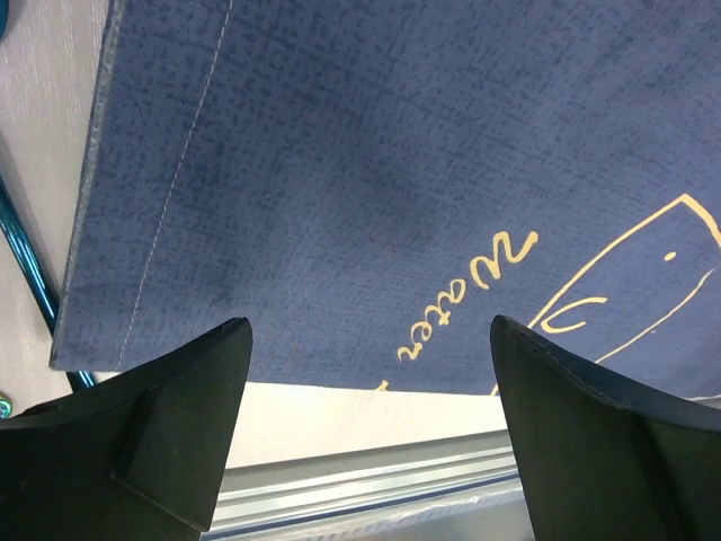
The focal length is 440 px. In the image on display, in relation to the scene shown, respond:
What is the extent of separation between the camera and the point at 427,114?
0.137 m

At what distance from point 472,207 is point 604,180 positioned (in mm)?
60

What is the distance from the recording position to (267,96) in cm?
11.9

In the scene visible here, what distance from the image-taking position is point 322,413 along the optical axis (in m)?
0.245

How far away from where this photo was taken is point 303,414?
0.240 m

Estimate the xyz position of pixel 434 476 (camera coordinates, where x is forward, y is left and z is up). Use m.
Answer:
(0.369, -0.057, -0.172)

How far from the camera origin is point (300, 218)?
0.491 ft

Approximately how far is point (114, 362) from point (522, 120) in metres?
0.175

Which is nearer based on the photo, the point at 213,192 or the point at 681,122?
the point at 213,192

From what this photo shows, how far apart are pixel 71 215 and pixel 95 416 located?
8.2 cm

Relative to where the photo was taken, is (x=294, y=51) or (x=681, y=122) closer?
(x=294, y=51)

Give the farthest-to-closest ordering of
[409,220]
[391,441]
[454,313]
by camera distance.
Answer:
[391,441]
[454,313]
[409,220]

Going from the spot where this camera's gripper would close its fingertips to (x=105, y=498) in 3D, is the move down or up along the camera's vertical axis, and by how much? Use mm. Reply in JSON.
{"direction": "down", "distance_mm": 17}

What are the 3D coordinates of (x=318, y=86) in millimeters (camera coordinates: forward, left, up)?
(121, 13, 51)

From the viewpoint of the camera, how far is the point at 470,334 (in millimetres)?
231

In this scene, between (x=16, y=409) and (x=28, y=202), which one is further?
(x=16, y=409)

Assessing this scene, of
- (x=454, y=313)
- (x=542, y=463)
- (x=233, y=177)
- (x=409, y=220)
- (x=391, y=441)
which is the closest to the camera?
(x=542, y=463)

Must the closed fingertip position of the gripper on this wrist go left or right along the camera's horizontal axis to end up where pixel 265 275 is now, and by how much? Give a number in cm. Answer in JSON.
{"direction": "left", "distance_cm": 3.8}

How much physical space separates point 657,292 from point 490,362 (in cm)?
11.0

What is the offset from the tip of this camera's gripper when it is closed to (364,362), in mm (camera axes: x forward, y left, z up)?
(69, 2, -26)

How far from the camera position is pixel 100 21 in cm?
9.8

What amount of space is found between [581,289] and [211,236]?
0.623 ft

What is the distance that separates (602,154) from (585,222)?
0.035 metres

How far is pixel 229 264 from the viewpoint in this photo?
0.503 ft

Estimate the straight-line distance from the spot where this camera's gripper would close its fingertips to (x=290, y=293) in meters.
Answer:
0.039

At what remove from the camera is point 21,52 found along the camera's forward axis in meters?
0.097

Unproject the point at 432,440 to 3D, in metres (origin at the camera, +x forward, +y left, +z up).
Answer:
(0.320, -0.048, -0.123)
